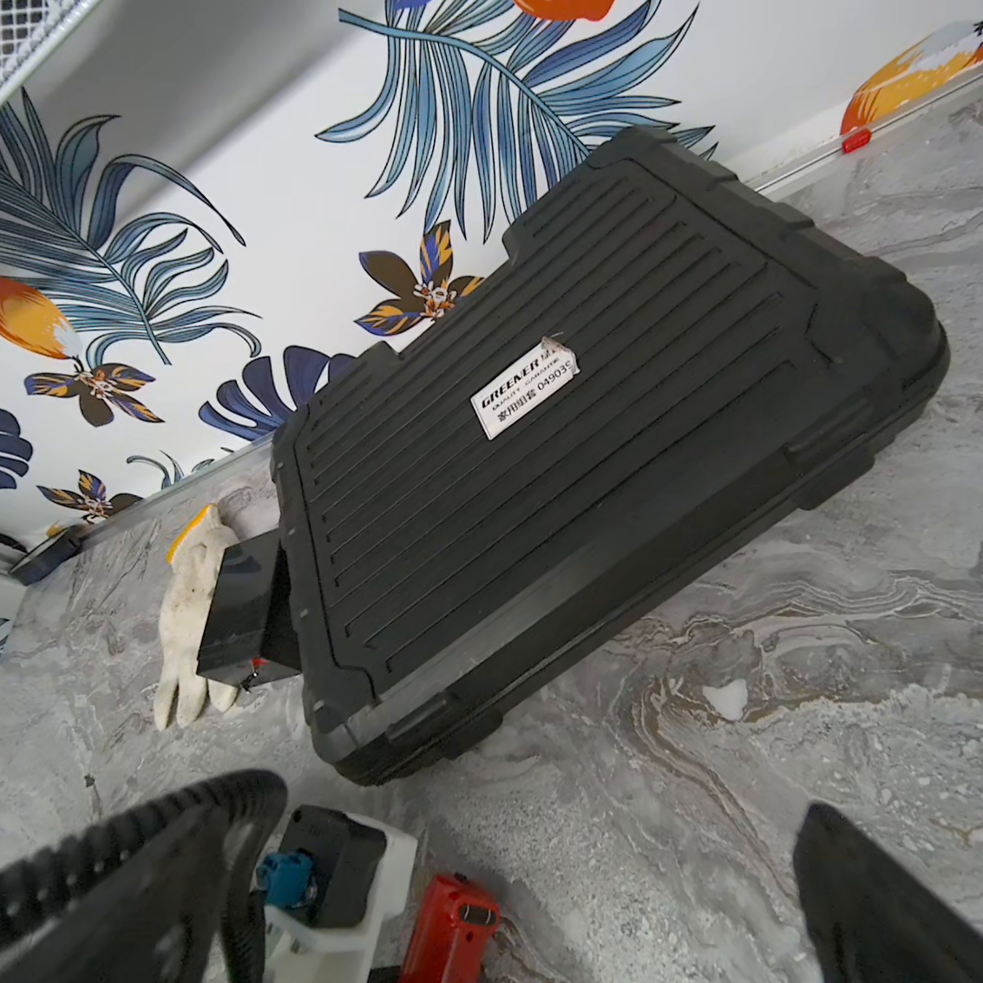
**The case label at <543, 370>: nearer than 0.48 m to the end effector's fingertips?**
yes

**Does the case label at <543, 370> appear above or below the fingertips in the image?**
above

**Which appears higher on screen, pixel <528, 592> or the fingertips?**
pixel <528, 592>

